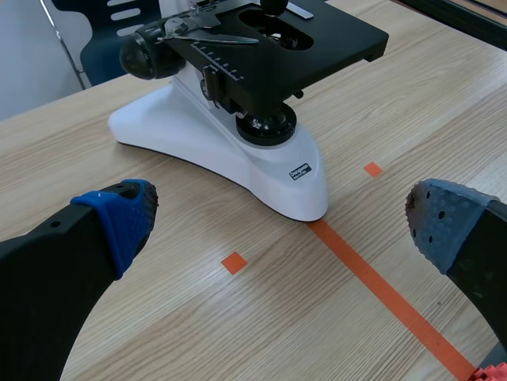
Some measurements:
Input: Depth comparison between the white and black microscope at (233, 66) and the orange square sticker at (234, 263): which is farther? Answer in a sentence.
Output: The orange square sticker sits farther back.
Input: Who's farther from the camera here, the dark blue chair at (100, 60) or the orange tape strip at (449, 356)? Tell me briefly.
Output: Looks like the dark blue chair.
